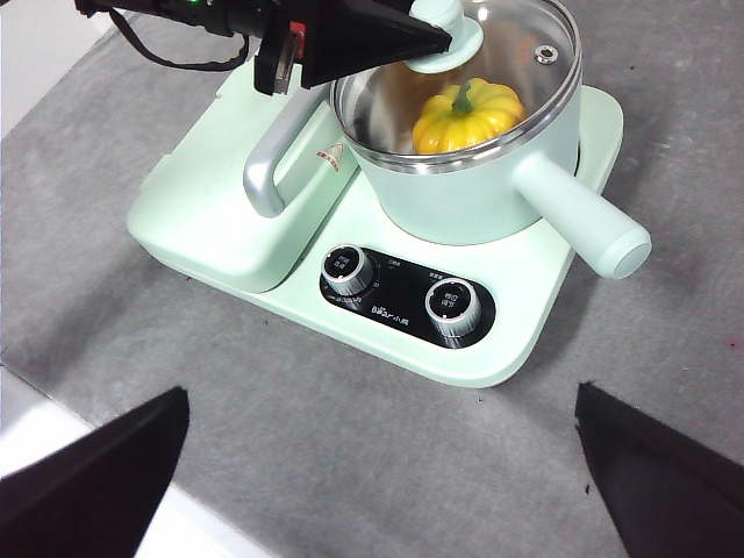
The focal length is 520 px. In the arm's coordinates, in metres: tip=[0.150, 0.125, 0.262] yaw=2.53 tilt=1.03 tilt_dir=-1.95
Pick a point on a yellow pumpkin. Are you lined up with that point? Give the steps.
Yellow pumpkin: pixel (473, 111)
Going straight down, the gripper lands at: (528, 553)
Offset right in the picture ≈ 0.019 m (as if seen from straight overhead; perspective puts the point's pixel left of the landing spot)
Offset up in the picture ≈ 0.252 m
Picture right, in the arm's axes = (cos(yaw), sin(yaw)) = (cos(2.53), sin(2.53)) = (-0.819, 0.574)
Picture up, in the arm's axes = (-sin(yaw), cos(yaw)) = (-0.574, -0.819)
Move = offset right × picture right + offset up × picture up = 0.019 × (-0.819, 0.574) + 0.252 × (-0.574, -0.819) = (-0.160, -0.195) m
Goal = tip + move = (0.150, 0.125) + (-0.160, -0.195) = (-0.010, -0.070) m
Distance to move = √((-0.160)² + (-0.195)²) = 0.252 m
Lined up (within 0.02 m)? 0.252 ≥ 0.02, so no
